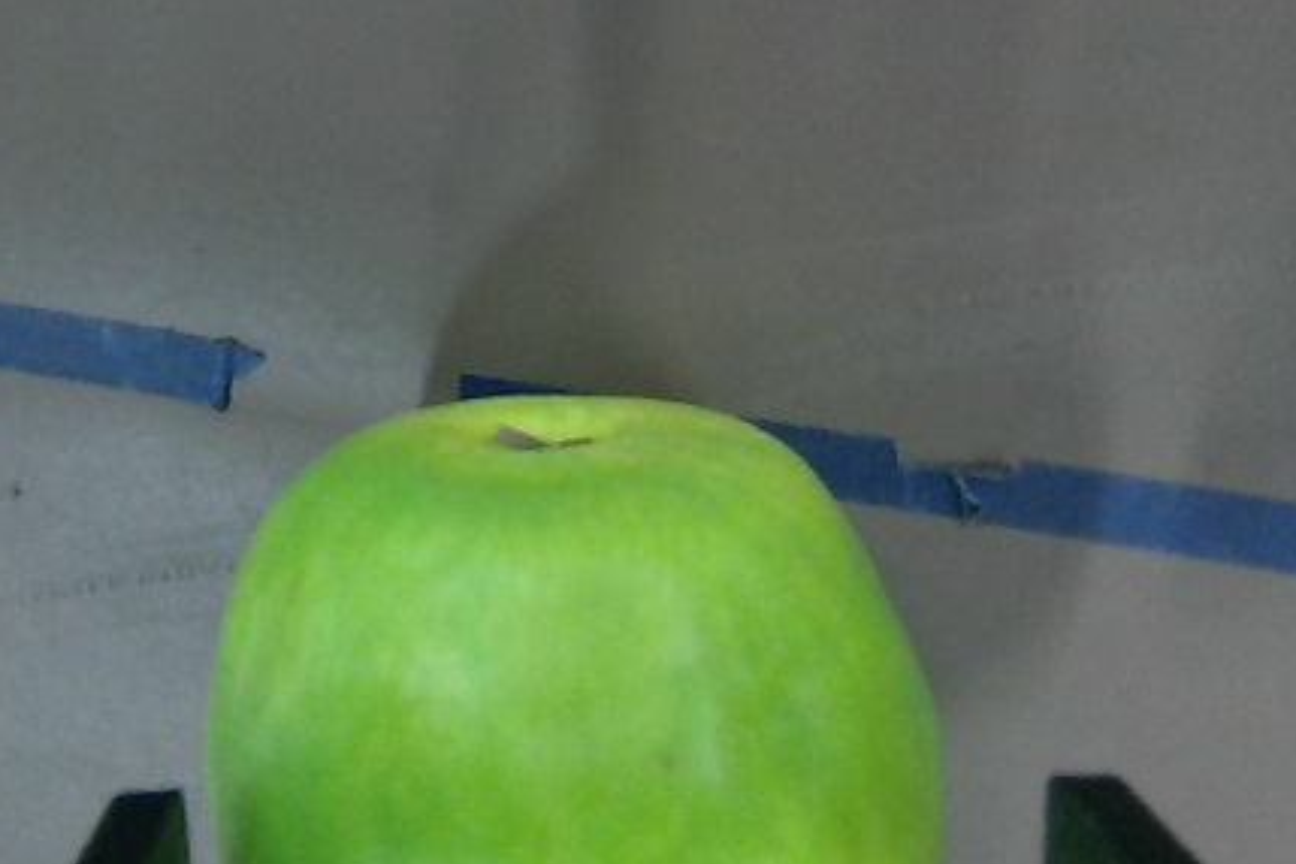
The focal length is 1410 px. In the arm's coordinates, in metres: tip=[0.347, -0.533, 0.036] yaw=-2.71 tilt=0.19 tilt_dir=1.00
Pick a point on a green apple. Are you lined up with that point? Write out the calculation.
Green apple: pixel (575, 747)
Going straight down, the gripper lands at: (635, 652)
Error right in the picture ≈ 0.000 m
Error up in the picture ≈ 0.025 m (measured parallel to the ground, though from here the point appears below the landing spot)
Picture right, in the arm's axes = (cos(yaw), sin(yaw)) = (cos(-2.71), sin(-2.71)) = (-0.908, -0.418)
Picture up, in the arm's axes = (-sin(yaw), cos(yaw)) = (0.418, -0.908)
Move = error right × picture right + error up × picture up = 0.000 × (-0.908, -0.418) + 0.025 × (0.418, -0.908) = (0.010, -0.023) m
New position = tip + move = (0.347, -0.533) + (0.010, -0.023) = (0.357, -0.556) m
Length of the move = √(0.010² + (-0.023)²) = 0.025 m
Lined up (within 0.02 m)? 0.025 ≥ 0.02, so no
